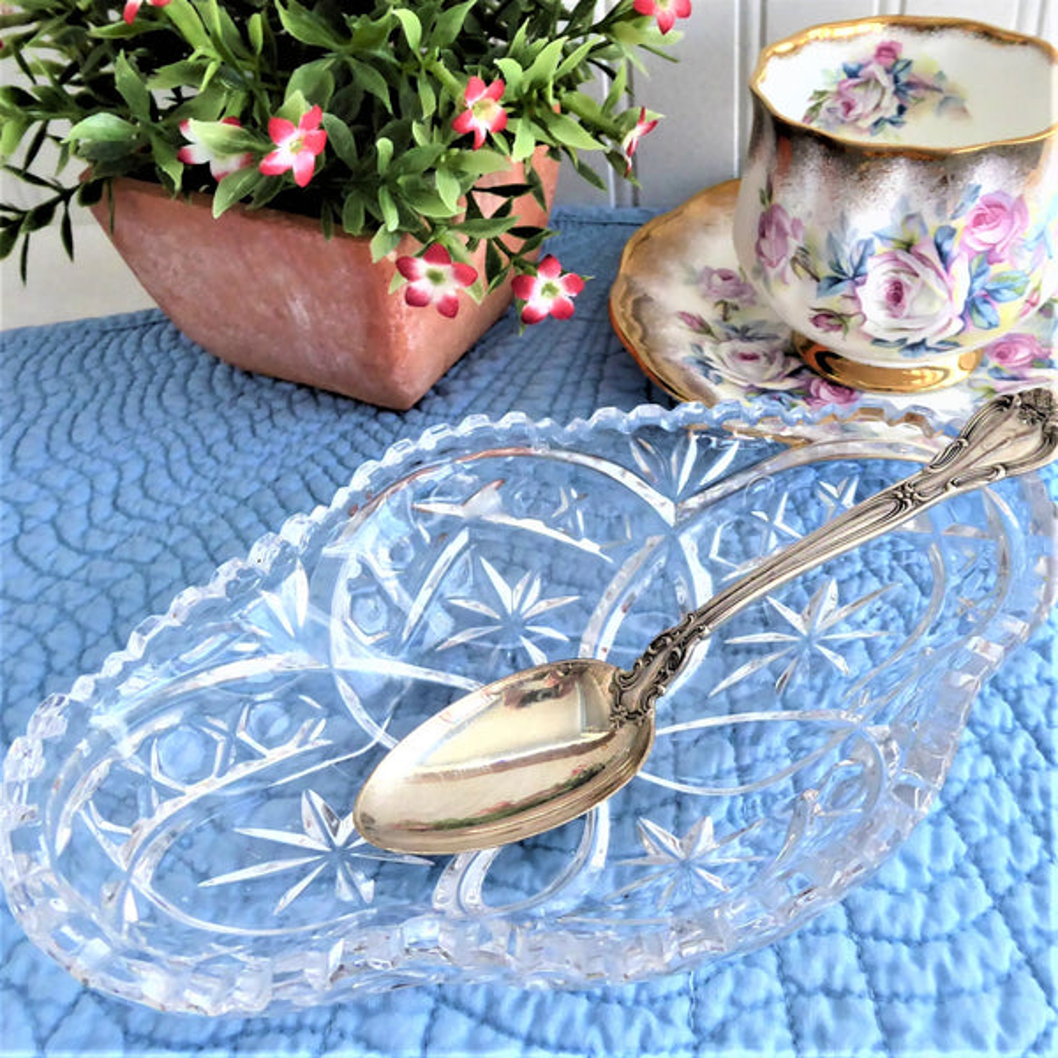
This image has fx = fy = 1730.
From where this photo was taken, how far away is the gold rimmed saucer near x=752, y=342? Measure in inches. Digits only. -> 16.2
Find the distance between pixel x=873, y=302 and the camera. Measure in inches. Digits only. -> 14.7
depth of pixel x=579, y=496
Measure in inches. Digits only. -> 14.2
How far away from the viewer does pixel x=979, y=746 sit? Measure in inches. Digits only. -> 12.9
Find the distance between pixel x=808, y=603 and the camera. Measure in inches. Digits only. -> 13.7
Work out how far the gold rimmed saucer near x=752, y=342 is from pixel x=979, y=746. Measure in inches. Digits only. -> 4.9
